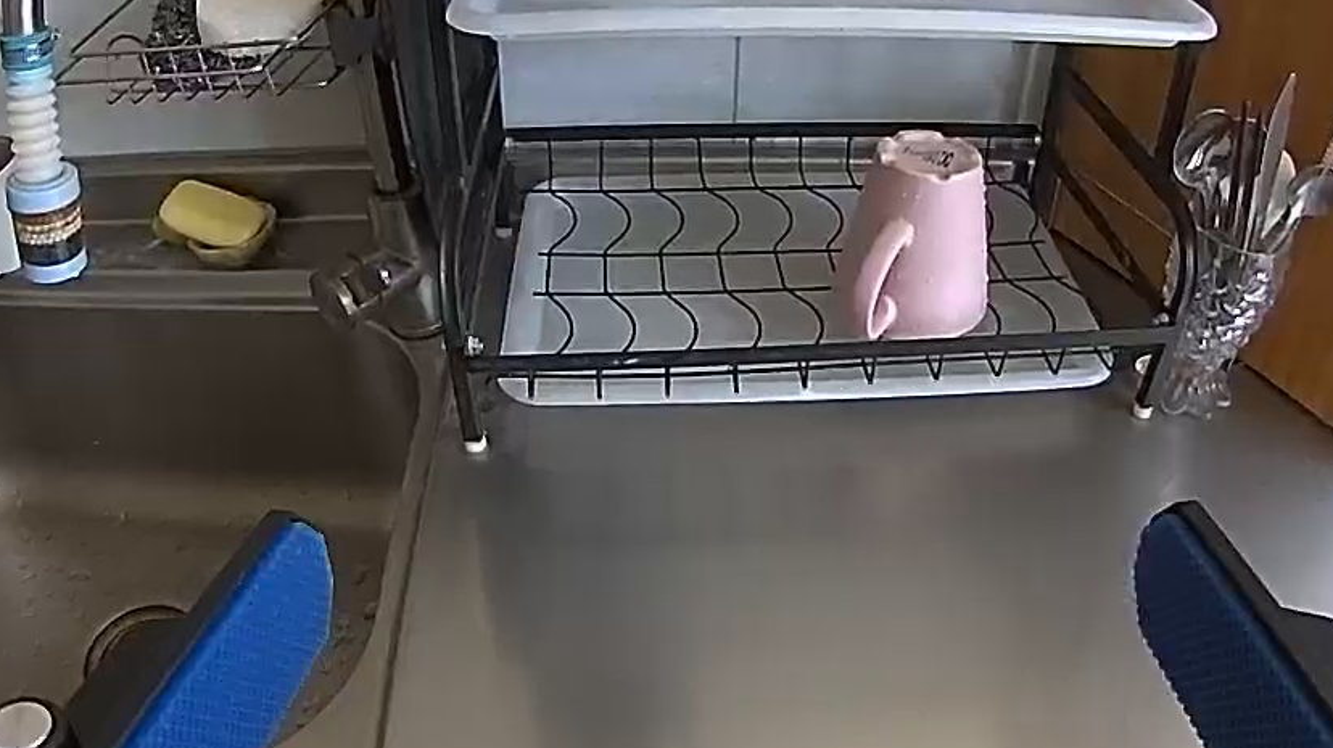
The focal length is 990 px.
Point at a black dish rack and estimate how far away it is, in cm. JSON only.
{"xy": [678, 251], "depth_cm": 64.6}
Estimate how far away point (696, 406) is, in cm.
57.8
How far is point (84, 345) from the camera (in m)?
0.663
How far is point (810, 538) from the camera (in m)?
0.499
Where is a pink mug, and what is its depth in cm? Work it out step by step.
Location: (912, 258)
Edges: (912, 131), (912, 337)
Apparent span = 337 − 131 = 206 px
Physical span ≈ 11.9 cm
Distance = focal length × physical span ÷ apparent span = 990 × 11.9 ÷ 206 = 57.2 cm
